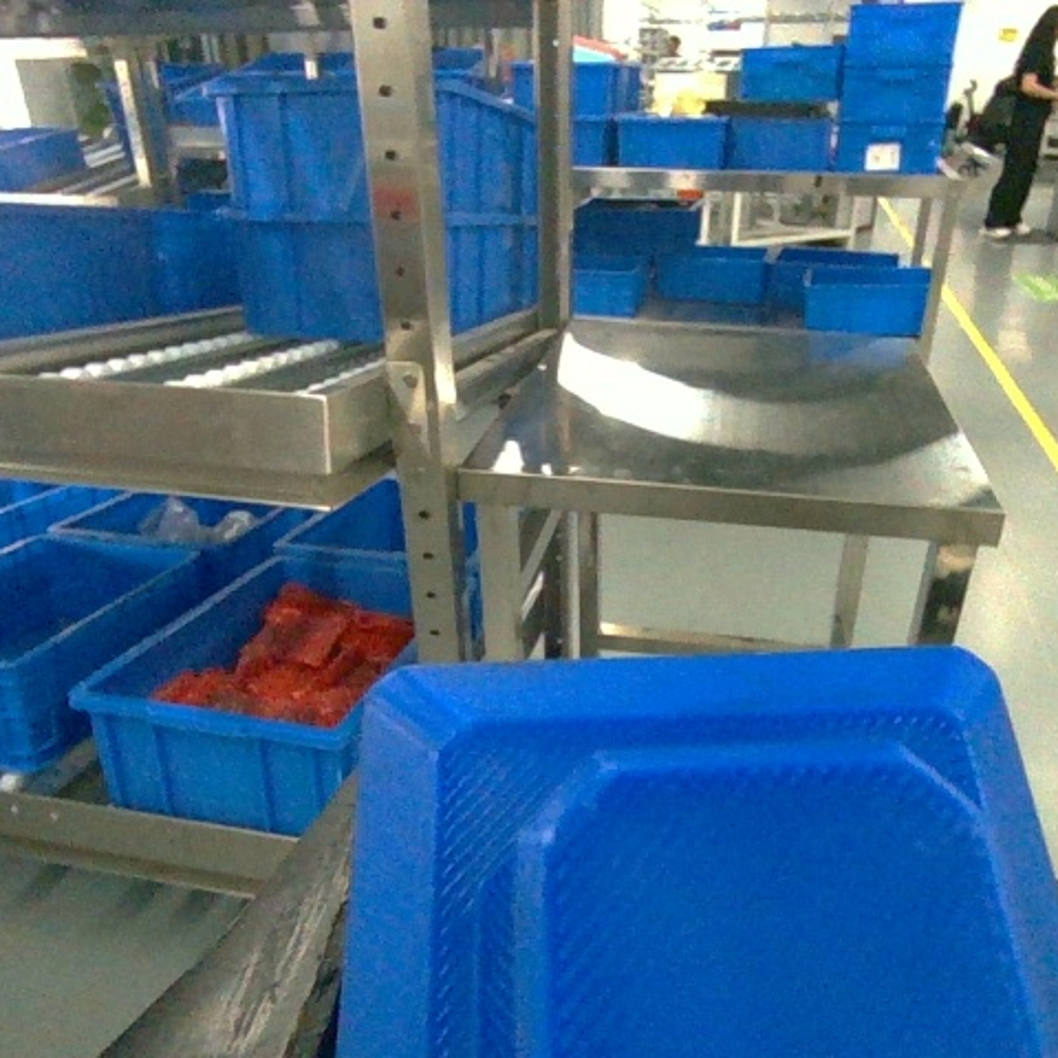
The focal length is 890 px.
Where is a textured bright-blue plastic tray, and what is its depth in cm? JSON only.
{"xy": [765, 858], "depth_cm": 6.4}
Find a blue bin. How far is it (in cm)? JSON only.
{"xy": [232, 770], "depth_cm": 103.3}
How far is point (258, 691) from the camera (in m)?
1.205
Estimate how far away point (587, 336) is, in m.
1.400
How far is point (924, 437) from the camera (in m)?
1.015
